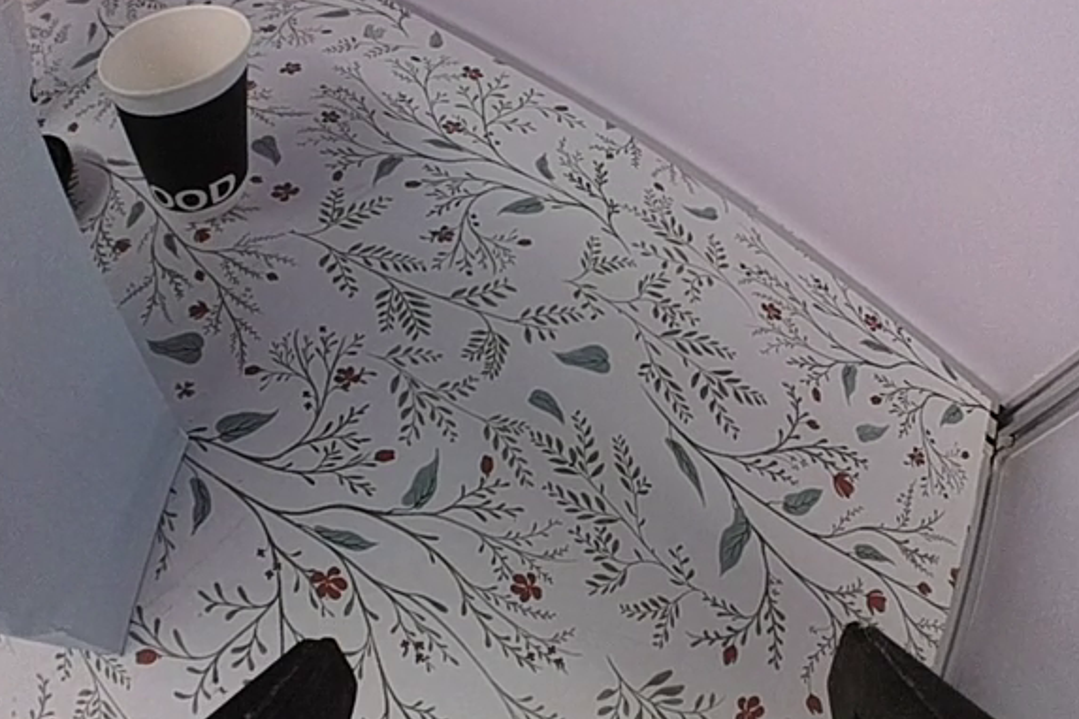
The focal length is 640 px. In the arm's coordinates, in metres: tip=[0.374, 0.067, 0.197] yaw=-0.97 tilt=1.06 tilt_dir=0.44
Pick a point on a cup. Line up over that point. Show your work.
Cup: at (172, 70)
Spot straight below the gripper: (469, 708)
Offset right in the picture ≈ -0.213 m
Offset up in the picture ≈ 0.295 m
Picture right, in the arm's axes = (cos(yaw), sin(yaw)) = (cos(-0.97), sin(-0.97)) = (0.565, -0.825)
Picture up, in the arm's axes = (-sin(yaw), cos(yaw)) = (0.825, 0.565)
Move = offset right · picture right + offset up · picture up = -0.213 · (0.565, -0.825) + 0.295 · (0.825, 0.565) = (0.123, 0.342) m
Target = tip + move = (0.374, 0.067) + (0.123, 0.342) = (0.497, 0.409) m
Distance to move = √(0.123² + 0.342²) = 0.363 m
Lined up already (within 0.02 m)? 0.363 ≥ 0.02, so no
